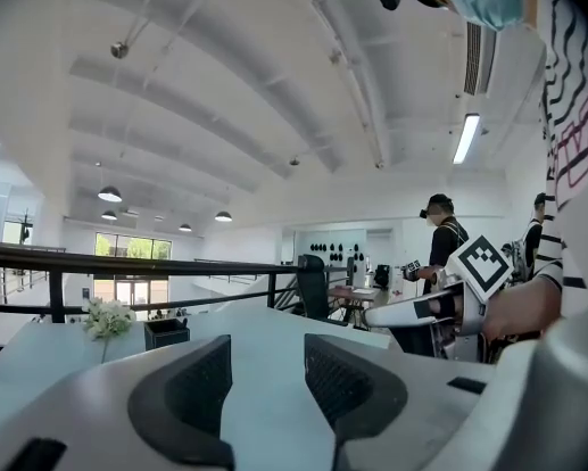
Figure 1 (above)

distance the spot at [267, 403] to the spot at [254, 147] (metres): 4.85
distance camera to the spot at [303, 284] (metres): 1.55
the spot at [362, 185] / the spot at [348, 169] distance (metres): 0.63
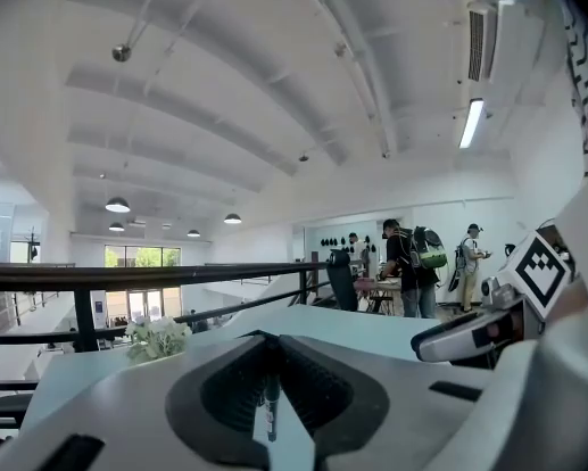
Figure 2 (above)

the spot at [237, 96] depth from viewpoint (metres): 2.55
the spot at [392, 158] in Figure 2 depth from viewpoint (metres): 4.20
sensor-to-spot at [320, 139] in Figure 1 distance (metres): 3.82
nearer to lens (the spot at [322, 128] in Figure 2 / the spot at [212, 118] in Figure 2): spot at [212, 118] in Figure 2
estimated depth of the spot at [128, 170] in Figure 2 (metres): 3.38
